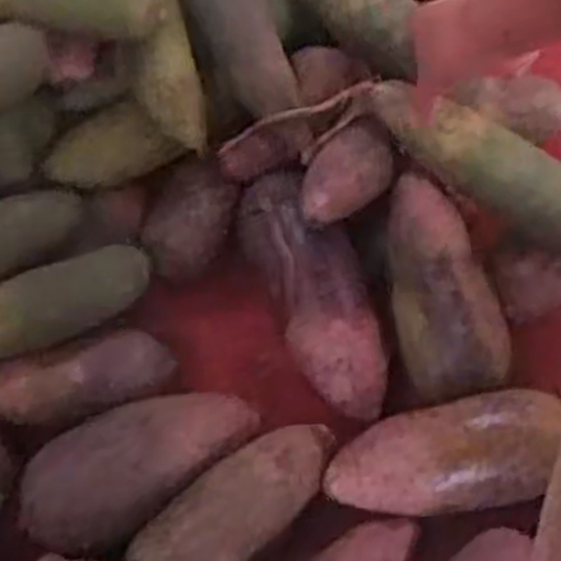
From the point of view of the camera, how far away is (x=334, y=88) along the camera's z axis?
29.15 inches

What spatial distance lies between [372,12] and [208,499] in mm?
402

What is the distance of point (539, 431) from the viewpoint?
24.37 inches

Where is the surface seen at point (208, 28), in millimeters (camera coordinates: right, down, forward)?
(-59, -206, 757)

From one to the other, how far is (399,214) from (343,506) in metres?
0.210

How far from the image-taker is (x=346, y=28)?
0.746 metres

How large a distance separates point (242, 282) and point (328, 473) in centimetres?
17.5

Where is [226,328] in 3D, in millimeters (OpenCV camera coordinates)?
(-42, 37, 720)

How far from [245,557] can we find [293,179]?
0.285 m

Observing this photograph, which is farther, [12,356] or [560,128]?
[560,128]

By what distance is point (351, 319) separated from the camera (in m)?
0.672

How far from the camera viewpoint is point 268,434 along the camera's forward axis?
645mm

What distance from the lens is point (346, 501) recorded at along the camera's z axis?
2.039 feet

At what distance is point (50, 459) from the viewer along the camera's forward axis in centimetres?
60.8

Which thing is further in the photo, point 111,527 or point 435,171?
point 435,171

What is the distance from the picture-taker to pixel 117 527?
601 millimetres

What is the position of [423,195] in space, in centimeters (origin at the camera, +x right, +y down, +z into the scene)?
(10.2, -6.0, 66.6)

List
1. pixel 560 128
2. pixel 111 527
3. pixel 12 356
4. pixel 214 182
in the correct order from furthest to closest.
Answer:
pixel 560 128 → pixel 214 182 → pixel 12 356 → pixel 111 527

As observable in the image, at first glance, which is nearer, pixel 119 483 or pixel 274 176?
pixel 119 483

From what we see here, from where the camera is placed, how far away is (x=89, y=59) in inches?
28.10

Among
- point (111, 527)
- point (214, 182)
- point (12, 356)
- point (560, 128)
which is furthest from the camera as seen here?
point (560, 128)

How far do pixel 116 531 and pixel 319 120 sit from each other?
1.084ft

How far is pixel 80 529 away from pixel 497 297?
33.1 centimetres
